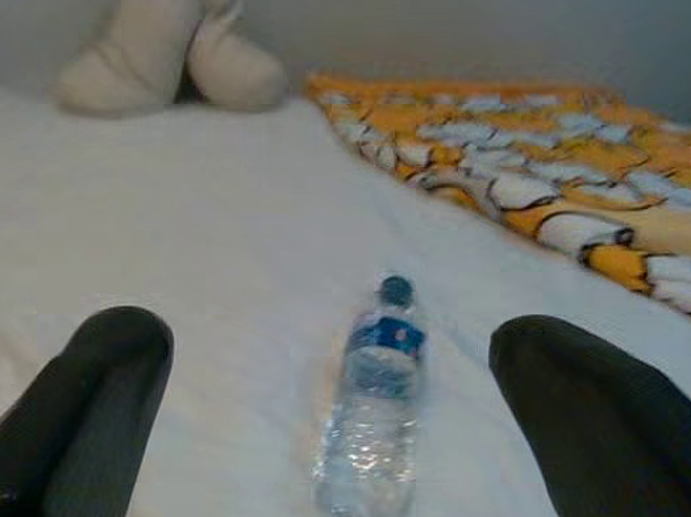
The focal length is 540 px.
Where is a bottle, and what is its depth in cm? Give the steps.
Pixel: (371, 397)
Edge pixels: (333, 394), (417, 402)
Apparent span = sqrt((417 - 333)^2 + (402 - 394)^2) = 84 px
Actual span: about 6.1 cm
Depth = focal length * actual span / apparent span = 540 * 6.1 / 84 = 39.2 cm
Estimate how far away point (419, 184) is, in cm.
77.2
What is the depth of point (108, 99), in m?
1.035
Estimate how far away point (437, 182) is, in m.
0.747
